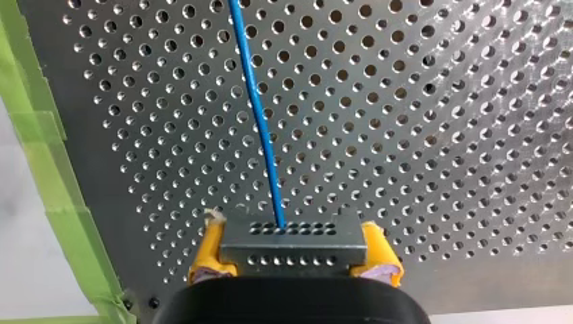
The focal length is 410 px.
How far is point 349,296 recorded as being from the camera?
0.082 m

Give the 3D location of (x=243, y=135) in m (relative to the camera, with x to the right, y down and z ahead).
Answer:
(-0.035, -0.030, 0.324)

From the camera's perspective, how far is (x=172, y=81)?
1.014 feet

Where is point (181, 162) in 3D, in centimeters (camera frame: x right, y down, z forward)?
(-8.9, -0.9, 33.9)

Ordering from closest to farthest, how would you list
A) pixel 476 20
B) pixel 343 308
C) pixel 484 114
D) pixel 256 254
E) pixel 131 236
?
pixel 343 308 → pixel 256 254 → pixel 476 20 → pixel 484 114 → pixel 131 236

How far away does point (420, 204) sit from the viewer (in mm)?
338

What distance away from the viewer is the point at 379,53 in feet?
0.944

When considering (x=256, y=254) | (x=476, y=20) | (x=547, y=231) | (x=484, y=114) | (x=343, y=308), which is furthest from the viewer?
(x=547, y=231)

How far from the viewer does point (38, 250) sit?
0.397 m

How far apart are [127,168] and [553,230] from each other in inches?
14.15

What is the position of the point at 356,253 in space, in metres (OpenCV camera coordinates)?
(0.019, 0.022, 0.112)

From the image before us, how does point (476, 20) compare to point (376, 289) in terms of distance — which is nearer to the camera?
point (376, 289)

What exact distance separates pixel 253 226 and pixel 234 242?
0.011m

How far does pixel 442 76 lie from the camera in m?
0.292

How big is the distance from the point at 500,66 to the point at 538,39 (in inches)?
1.09

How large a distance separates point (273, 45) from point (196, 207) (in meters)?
0.155

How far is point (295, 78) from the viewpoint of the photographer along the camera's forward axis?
0.301 m

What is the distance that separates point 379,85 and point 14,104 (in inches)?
11.37

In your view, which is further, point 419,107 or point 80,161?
point 80,161

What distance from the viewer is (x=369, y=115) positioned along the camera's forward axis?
1.010 feet

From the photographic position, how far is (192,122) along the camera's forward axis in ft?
1.070

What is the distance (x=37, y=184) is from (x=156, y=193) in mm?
107

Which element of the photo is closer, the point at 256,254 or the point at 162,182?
the point at 256,254
